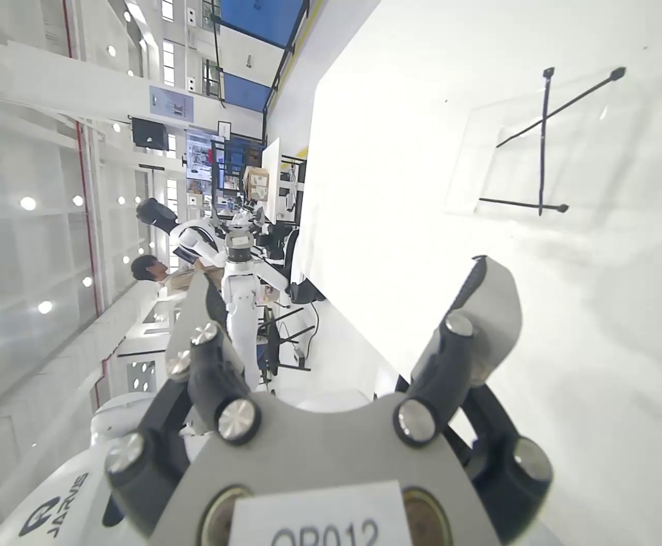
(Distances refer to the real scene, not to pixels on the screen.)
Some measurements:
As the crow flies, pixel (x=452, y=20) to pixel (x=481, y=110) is 0.13 m.
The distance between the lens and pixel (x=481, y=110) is 0.24 m.
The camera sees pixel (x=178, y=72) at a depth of 4.33 m.
